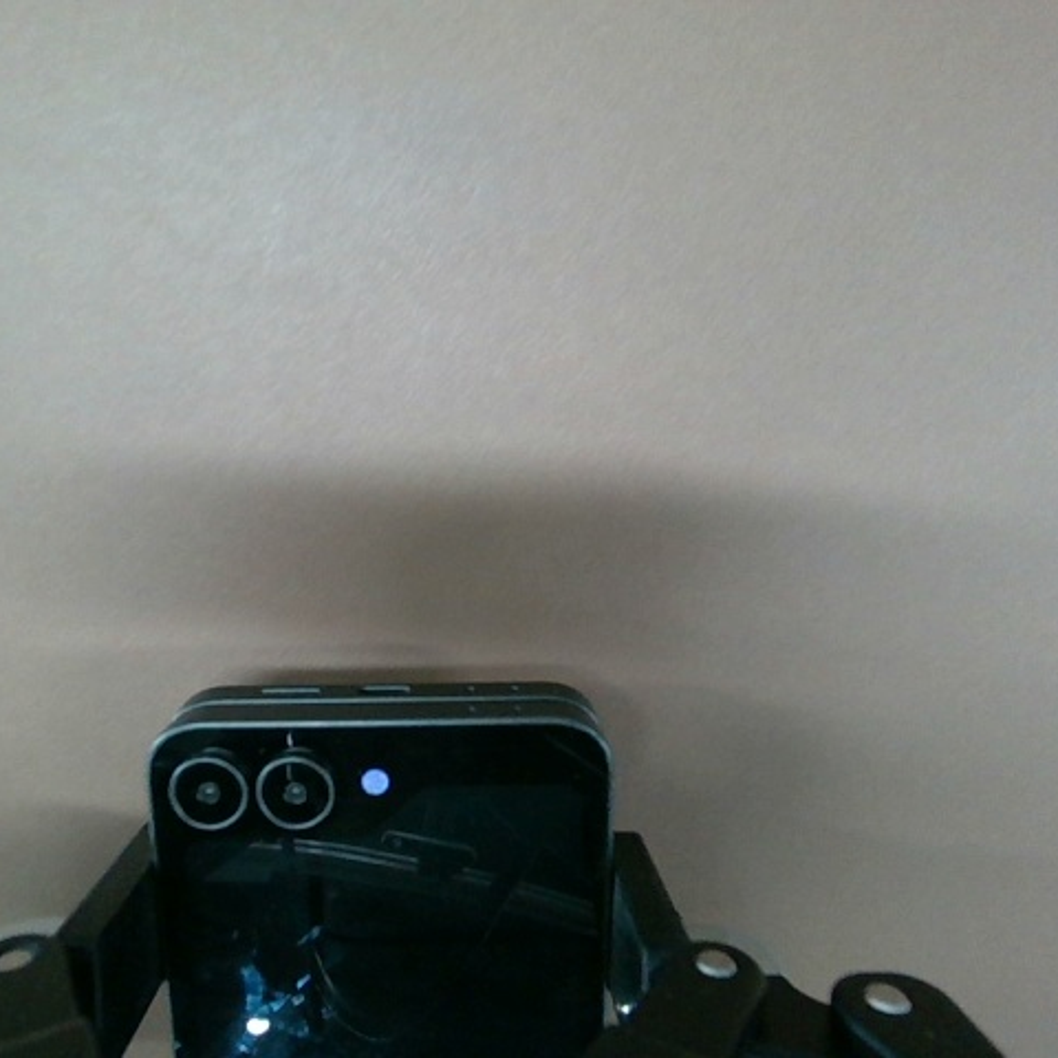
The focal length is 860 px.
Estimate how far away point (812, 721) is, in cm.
17.3
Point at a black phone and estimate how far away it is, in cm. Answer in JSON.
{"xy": [382, 854], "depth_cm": 13.1}
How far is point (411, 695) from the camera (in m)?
0.136
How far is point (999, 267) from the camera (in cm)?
15.9
